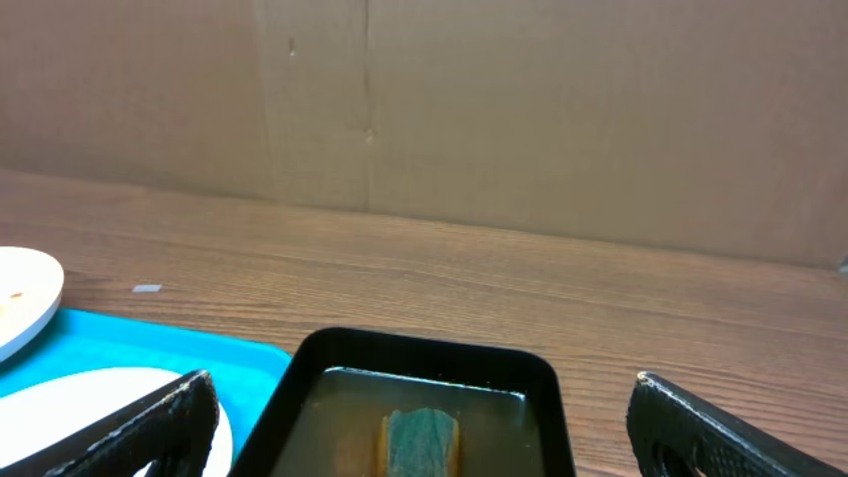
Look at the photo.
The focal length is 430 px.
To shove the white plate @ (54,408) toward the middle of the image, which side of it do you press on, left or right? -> left
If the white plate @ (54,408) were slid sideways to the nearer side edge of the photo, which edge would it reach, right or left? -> left
